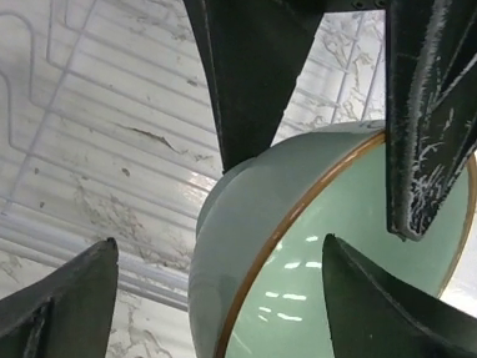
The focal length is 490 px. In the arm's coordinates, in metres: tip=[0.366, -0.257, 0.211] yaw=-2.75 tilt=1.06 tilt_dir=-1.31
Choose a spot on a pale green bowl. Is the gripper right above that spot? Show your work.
Pale green bowl: at (315, 186)
Going straight down, the gripper lands at: (219, 250)
Error right in the picture: about 0.016 m
Error up in the picture: about 0.014 m
Picture right, in the arm's axes = (cos(yaw), sin(yaw)) = (cos(-2.75), sin(-2.75)) = (-0.924, -0.382)
Picture up, in the arm's axes = (-sin(yaw), cos(yaw)) = (0.382, -0.924)
Move = error right * picture right + error up * picture up = 0.016 * (-0.924, -0.382) + 0.014 * (0.382, -0.924) = (-0.009, -0.019) m
Target = tip + move = (0.366, -0.257) + (-0.009, -0.019) = (0.357, -0.276) m
Distance to move = sqrt((-0.009)^2 + (-0.019)^2) = 0.021 m
Lined up (within 0.02 m)? 0.021 >= 0.02, so no
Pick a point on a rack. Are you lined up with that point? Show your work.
Rack: at (13, 94)
Going straight down, the gripper lands at: (219, 250)
Error right in the picture: about -0.100 m
Error up in the picture: about 0.113 m
Picture right, in the arm's axes = (cos(yaw), sin(yaw)) = (cos(-2.75), sin(-2.75)) = (-0.924, -0.382)
Picture up, in the arm's axes = (-sin(yaw), cos(yaw)) = (0.382, -0.924)
Move = error right * picture right + error up * picture up = -0.100 * (-0.924, -0.382) + 0.113 * (0.382, -0.924) = (0.136, -0.066) m
Target = tip + move = (0.366, -0.257) + (0.136, -0.066) = (0.502, -0.323) m
Distance to move = sqrt(0.136^2 + (-0.066)^2) = 0.151 m
Lined up (within 0.02 m)? 0.151 >= 0.02, so no
